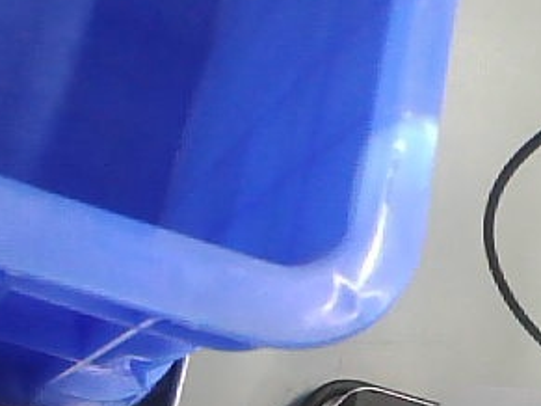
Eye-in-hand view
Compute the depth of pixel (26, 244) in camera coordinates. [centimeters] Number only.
14.3

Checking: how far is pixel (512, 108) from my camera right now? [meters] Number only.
1.332

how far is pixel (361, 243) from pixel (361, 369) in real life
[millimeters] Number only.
966

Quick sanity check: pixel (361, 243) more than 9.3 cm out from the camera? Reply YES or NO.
YES

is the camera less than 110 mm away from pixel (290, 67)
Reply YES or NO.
NO

